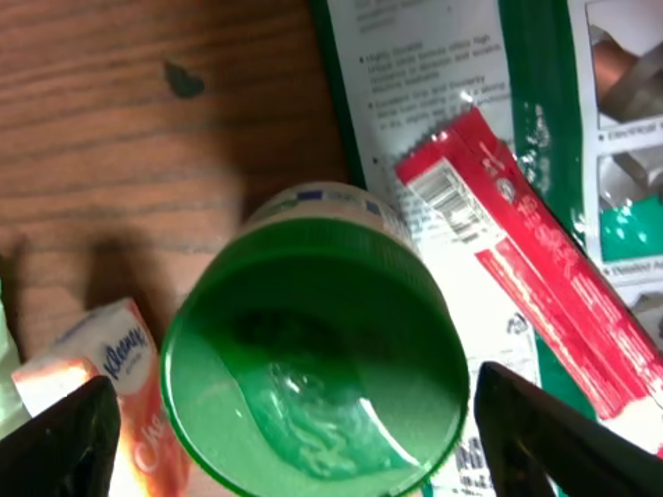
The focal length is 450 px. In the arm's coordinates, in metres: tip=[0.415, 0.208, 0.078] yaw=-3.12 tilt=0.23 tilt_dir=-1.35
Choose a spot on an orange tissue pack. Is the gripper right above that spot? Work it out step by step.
Orange tissue pack: pixel (145, 411)
Spot straight below the gripper: (284, 409)
Gap right in the image ≈ -0.051 m
Gap up in the image ≈ -0.035 m
Image right, in the arm's axes = (cos(yaw), sin(yaw)) = (cos(-3.12), sin(-3.12)) = (-1.000, -0.022)
Image up, in the arm's axes = (-sin(yaw), cos(yaw)) = (0.022, -1.000)
Move = gap right · image right + gap up · image up = -0.051 · (-1.000, -0.022) + (-0.035) · (0.022, -1.000) = (0.050, 0.036) m
Goal = tip + move = (0.415, 0.208) + (0.050, 0.036) = (0.465, 0.244) m
Distance to move = √(0.050² + 0.036²) = 0.062 m
Lined up (within 0.02 m)? 0.062 ≥ 0.02, so no
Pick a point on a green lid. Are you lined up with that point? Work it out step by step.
Green lid: pixel (311, 365)
Spot straight below the gripper: (284, 409)
Gap right in the image ≈ 0.005 m
Gap up in the image ≈ 0.011 m
Image right, in the arm's axes = (cos(yaw), sin(yaw)) = (cos(-3.12), sin(-3.12)) = (-1.000, -0.022)
Image up, in the arm's axes = (-sin(yaw), cos(yaw)) = (0.022, -1.000)
Move = gap right · image right + gap up · image up = 0.005 · (-1.000, -0.022) + 0.011 · (0.022, -1.000) = (-0.005, -0.011) m
Goal = tip + move = (0.415, 0.208) + (-0.005, -0.011) = (0.410, 0.197) m
Distance to move = √((-0.005)² + (-0.011)²) = 0.012 m
Lined up (within 0.02 m)? 0.012 < 0.02, so yes
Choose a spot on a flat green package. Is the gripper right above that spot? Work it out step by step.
Flat green package: pixel (513, 135)
Spot straight below the gripper: (284, 409)
Gap right in the image ≈ 0.070 m
Gap up in the image ≈ 0.058 m
Image right, in the arm's axes = (cos(yaw), sin(yaw)) = (cos(-3.12), sin(-3.12)) = (-1.000, -0.022)
Image up, in the arm's axes = (-sin(yaw), cos(yaw)) = (0.022, -1.000)
Move = gap right · image right + gap up · image up = 0.070 · (-1.000, -0.022) + 0.058 · (0.022, -1.000) = (-0.069, -0.060) m
Goal = tip + move = (0.415, 0.208) + (-0.069, -0.060) = (0.346, 0.148) m
Distance to move = √((-0.069)² + (-0.060)²) = 0.091 m
Lined up (within 0.02 m)? 0.091 ≥ 0.02, so no
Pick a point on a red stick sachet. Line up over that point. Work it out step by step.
Red stick sachet: pixel (541, 261)
Spot straight below the gripper: (284, 409)
Gap right in the image ≈ 0.081 m
Gap up in the image ≈ 0.017 m
Image right, in the arm's axes = (cos(yaw), sin(yaw)) = (cos(-3.12), sin(-3.12)) = (-1.000, -0.022)
Image up, in the arm's axes = (-sin(yaw), cos(yaw)) = (0.022, -1.000)
Move = gap right · image right + gap up · image up = 0.081 · (-1.000, -0.022) + 0.017 · (0.022, -1.000) = (-0.081, -0.019) m
Goal = tip + move = (0.415, 0.208) + (-0.081, -0.019) = (0.334, 0.189) m
Distance to move = √((-0.081)² + (-0.019)²) = 0.083 m
Lined up to begin with (within 0.02 m)? 0.083 ≥ 0.02, so no
